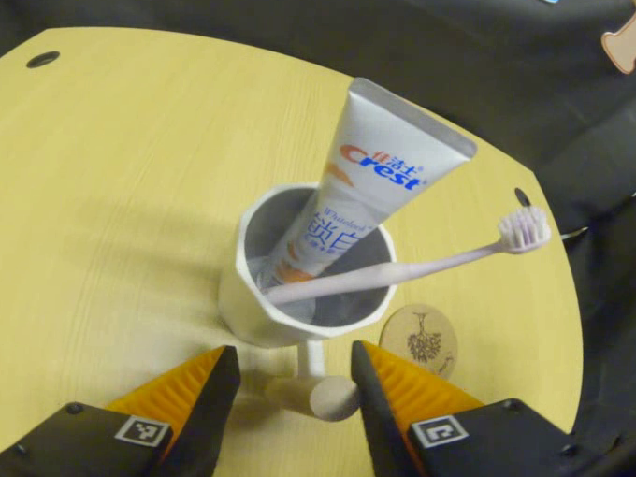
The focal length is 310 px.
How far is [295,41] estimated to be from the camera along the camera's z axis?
1.398ft

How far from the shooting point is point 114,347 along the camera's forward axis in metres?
0.167

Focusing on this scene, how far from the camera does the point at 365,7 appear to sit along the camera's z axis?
35.2 cm

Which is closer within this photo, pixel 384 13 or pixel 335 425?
pixel 335 425

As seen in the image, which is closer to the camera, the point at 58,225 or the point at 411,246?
the point at 58,225

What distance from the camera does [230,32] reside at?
407 millimetres

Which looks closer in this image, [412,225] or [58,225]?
[58,225]

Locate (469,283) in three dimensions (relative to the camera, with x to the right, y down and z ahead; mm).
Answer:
(194, 67, 343)

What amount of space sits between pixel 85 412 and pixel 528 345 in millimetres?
503

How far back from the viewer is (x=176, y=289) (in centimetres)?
20.9

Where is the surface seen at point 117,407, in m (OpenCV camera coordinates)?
(-0.070, 0.070, 0.072)

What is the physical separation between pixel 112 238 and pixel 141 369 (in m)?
0.122

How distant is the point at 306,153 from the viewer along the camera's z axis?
0.337 meters

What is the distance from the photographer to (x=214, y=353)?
13.5 cm

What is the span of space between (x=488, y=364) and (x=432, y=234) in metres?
0.204

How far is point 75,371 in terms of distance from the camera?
14.3cm

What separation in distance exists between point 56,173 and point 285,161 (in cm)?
24.9

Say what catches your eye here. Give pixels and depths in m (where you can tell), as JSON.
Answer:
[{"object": "pink toothbrush", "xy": [411, 267]}, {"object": "white toothpaste tube", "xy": [376, 171]}, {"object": "white cup", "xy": [270, 307]}, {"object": "wooden desktop", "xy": [75, 190], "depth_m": 0.205}, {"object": "round wooden coaster", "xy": [419, 339], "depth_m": 0.276}]
